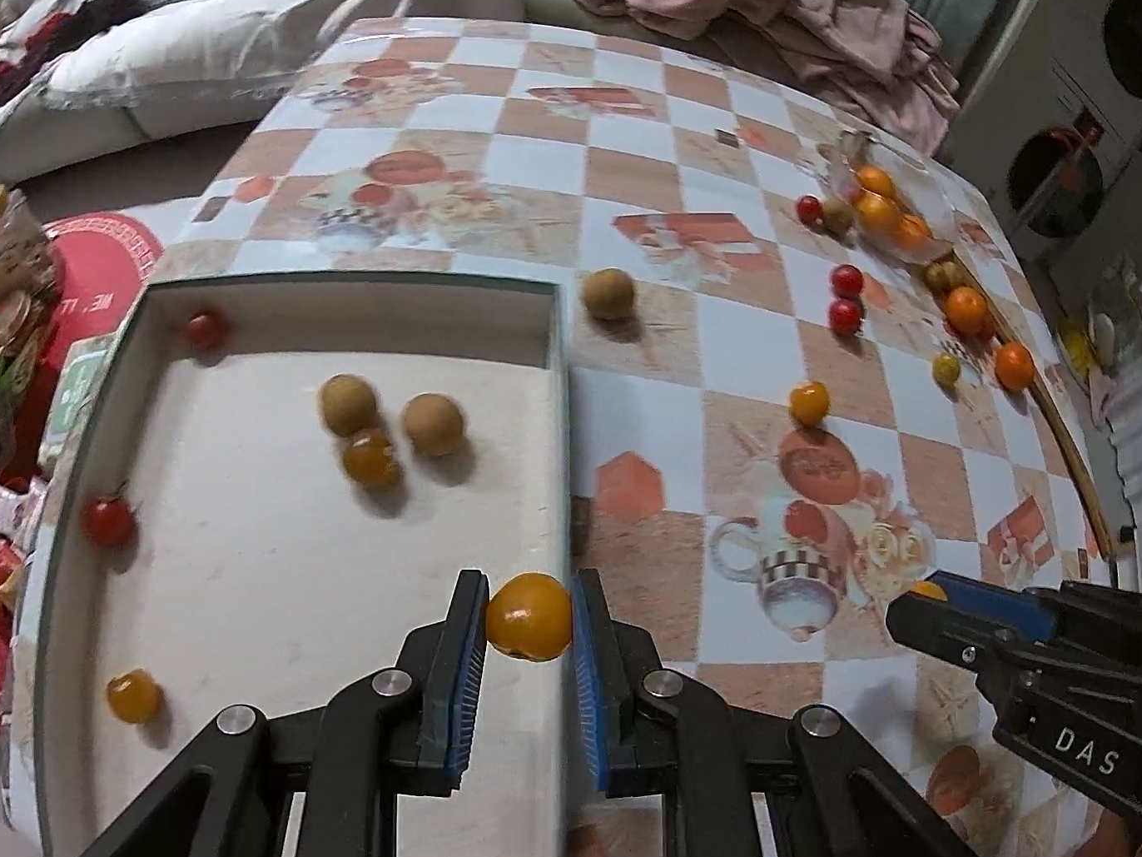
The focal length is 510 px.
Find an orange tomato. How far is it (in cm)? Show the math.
Pixel: (526, 618)
Endpoints: (528, 573), (528, 660)
Size in the image = 660 - 573 = 87 px
Physical size ≈ 2.0 cm
Distance from the camera = focal length * physical size / size in the image = 510 * 2.0 / 87 = 11.7 cm
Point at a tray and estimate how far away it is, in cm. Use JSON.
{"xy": [272, 584], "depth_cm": 18.0}
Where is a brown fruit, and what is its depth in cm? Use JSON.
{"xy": [346, 400], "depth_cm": 19.2}
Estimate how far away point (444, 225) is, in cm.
27.0
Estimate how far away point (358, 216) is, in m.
0.269
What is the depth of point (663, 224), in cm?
28.7
